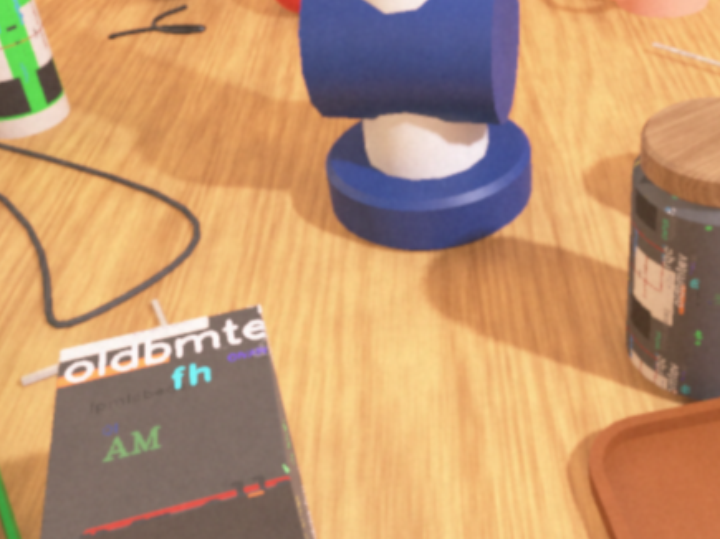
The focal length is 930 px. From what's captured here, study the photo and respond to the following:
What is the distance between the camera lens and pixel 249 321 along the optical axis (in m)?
0.311

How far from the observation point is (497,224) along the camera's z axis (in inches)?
20.86

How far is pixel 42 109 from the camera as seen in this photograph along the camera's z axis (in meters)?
0.706

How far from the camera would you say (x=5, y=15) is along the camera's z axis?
66.0 cm

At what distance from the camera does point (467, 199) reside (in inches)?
20.16

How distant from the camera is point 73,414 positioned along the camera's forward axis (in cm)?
28.9

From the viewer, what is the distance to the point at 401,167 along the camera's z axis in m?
0.530

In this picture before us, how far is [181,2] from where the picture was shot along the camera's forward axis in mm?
900
